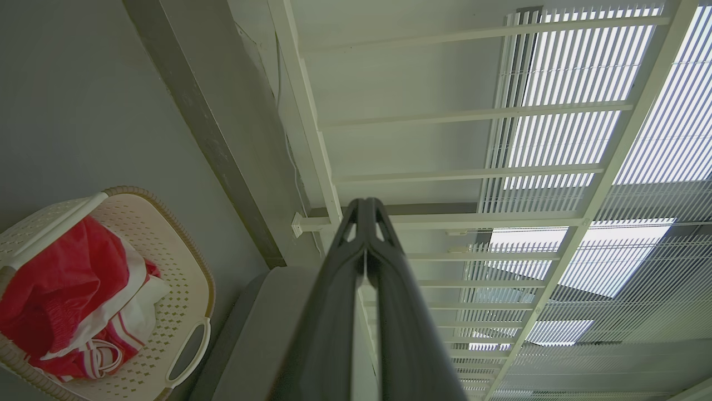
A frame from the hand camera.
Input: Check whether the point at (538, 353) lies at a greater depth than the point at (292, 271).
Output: yes
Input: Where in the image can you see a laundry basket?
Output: (183, 278)
